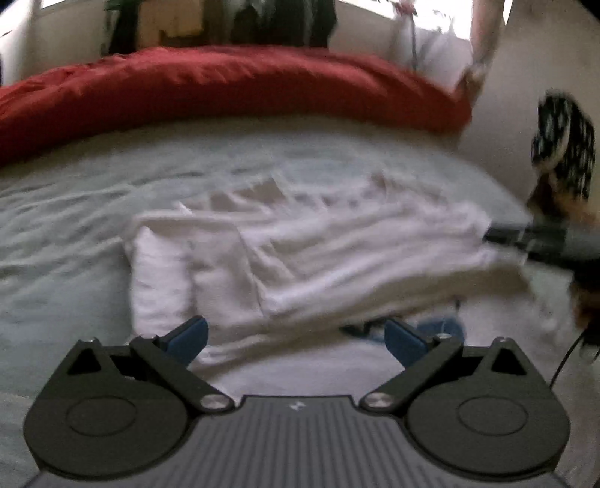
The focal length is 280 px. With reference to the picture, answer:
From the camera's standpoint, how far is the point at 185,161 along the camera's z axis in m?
0.326

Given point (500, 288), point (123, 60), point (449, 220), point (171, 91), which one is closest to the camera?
point (500, 288)

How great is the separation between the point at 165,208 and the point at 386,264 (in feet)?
0.708

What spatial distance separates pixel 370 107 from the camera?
1.816 feet

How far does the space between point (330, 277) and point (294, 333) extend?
57mm

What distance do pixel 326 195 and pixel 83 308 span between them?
261 millimetres

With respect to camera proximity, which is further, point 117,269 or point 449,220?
point 449,220

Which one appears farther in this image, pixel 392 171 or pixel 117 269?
pixel 392 171

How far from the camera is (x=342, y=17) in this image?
1.669m

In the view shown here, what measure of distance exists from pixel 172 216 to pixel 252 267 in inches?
3.36

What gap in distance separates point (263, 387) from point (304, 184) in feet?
0.785

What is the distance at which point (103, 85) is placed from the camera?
1.078ft

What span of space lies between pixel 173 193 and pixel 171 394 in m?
0.258

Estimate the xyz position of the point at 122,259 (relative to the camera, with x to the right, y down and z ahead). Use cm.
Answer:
(-14.3, 0.6, 19.8)

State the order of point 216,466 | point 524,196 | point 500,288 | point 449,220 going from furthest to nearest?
point 524,196, point 449,220, point 500,288, point 216,466

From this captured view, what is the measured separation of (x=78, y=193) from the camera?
0.818 ft

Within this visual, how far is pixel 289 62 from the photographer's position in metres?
0.483

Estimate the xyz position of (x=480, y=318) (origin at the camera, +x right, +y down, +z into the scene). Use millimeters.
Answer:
(167, 61, 213)

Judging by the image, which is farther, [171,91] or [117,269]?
[171,91]

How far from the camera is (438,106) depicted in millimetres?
640

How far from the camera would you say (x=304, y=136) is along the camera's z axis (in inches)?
17.35

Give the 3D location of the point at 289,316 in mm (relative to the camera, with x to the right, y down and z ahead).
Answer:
(-5, 41, 178)

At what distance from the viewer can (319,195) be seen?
11.94 inches
